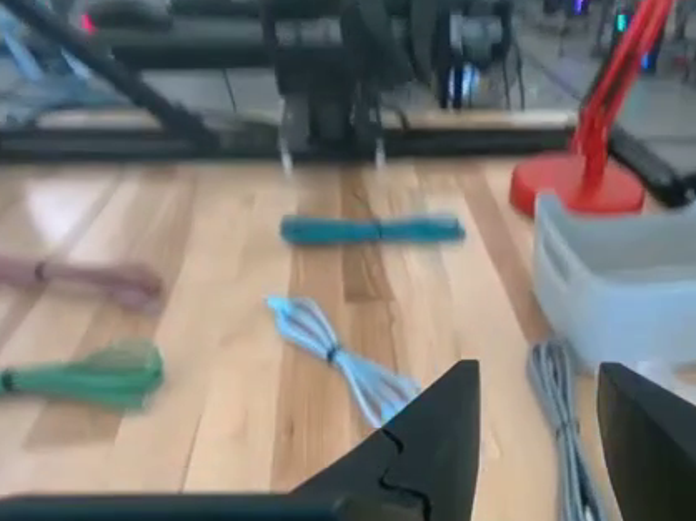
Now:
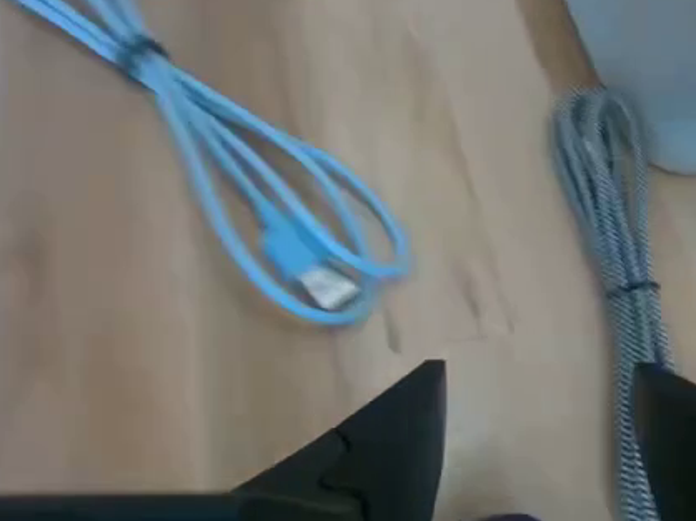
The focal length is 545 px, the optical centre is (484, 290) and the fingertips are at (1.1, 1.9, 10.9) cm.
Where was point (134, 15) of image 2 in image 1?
[332, 333]
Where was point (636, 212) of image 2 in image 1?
[567, 392]
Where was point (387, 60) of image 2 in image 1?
[442, 340]
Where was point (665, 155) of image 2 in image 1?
[590, 367]
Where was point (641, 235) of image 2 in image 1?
[569, 402]
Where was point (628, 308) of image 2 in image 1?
[563, 437]
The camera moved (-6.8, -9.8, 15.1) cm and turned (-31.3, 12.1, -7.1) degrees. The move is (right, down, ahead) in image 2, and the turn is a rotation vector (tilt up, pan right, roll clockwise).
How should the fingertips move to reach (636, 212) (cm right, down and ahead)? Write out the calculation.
Match in image 1: (567, 392)
Lens distortion: small
Without the rotation = (567, 392) rotated by (31.3, -12.1, 7.1) degrees = (455, 87)
Disparity in x = 455 - 636 = -181 px
Pixels from centre = 455 - 484 = -29 px
Depth = (focal length × move right - pixels from centre × move ahead) / disparity = (545 × (-6.8) - (-29) × 15.1) / (-181) = (-3706 - (-437.9)) / (-181) = -3268.1 / (-181) = 18.1 cm
Right of the camera = (x - centre x) × depth / focal length = (636 - 484) × 18.1 / 545 = 5.0 cm
Down from the camera = (y - centre y) × depth / focal length = (212 - 290) × 18.1 / 545 = -2.6 cm
Offset = (right, down, depth) - fingertips = (5.0, -2.6, 18.1) - (1.1, 1.9, 10.9) = (3.9, -4.5, 7.2) cm
Would closing now pinch that exact spot? no
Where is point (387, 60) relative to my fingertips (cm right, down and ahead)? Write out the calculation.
Match in image 1: (442, 340)
Lens distortion: small
Without the rotation = (442, 340) rotated by (31.3, -12.1, 7.1) degrees = (322, 3)
Disparity in x = 322 - 387 = -65 px
Pixels from centre = 322 - 484 = -162 px
Depth = (focal length × move right - pixels from centre × move ahead) / disparity = (545 × (-6.8) - (-162) × 15.1) / (-65) = (-3706 - (-2446.2)) / (-65) = -1259.8 / (-65) = 19.4 cm
Right of the camera = (x - centre x) × depth / focal length = (387 - 484) × 19.4 / 545 = -3.5 cm
Down from the camera = (y - centre y) × depth / focal length = (60 - 290) × 19.4 / 545 = -8.2 cm
Offset = (right, down, depth) - fingertips = (-3.5, -8.2, 19.4) - (1.1, 1.9, 10.9) = (-4.6, -10.1, 8.5) cm
Would closing now pinch that exact spot? no
